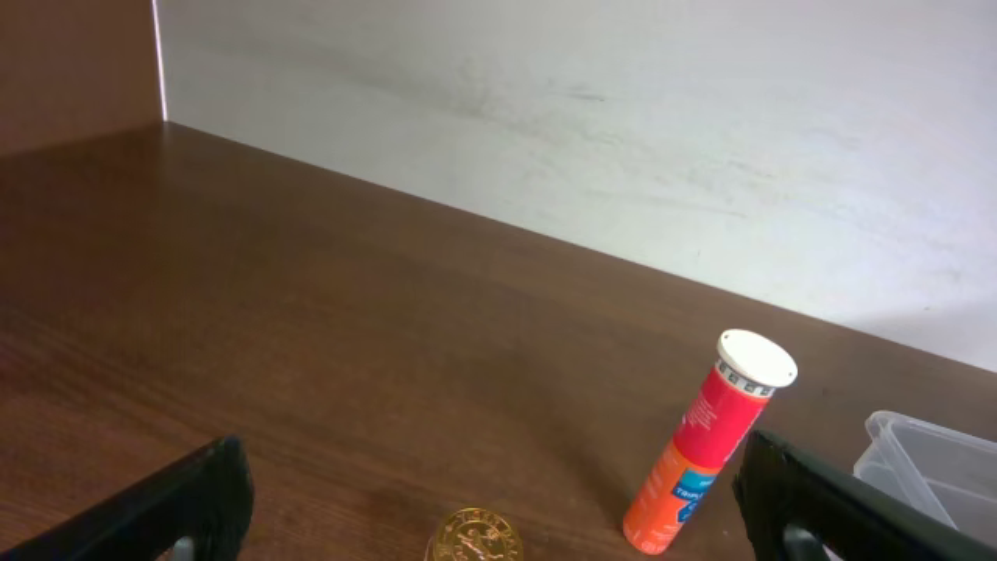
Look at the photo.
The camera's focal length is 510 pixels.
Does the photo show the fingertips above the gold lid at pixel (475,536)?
Yes

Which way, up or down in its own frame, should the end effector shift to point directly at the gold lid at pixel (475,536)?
Down

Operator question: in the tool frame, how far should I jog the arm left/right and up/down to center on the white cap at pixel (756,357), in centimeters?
Right by 10.9 centimeters and down by 5.1 centimeters

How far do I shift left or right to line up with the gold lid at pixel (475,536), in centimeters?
Left by 1.2 centimeters

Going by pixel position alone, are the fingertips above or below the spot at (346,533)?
Above

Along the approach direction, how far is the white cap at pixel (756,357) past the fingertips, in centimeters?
10.7 centimeters

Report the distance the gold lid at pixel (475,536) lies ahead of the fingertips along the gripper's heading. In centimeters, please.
10.5 centimeters

